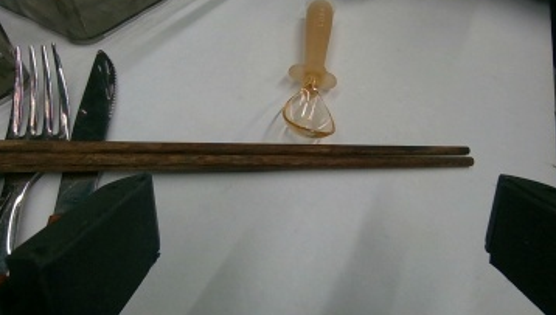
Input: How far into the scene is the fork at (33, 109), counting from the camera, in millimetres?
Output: 158 millimetres.
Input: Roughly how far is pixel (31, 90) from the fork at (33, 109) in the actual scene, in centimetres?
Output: 1.2 centimetres.
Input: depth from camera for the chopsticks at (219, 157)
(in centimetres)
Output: 15.0 centimetres.
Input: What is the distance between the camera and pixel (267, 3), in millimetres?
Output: 249 millimetres.
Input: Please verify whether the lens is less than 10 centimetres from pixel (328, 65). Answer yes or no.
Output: No.
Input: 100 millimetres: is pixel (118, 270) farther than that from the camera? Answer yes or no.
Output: No.
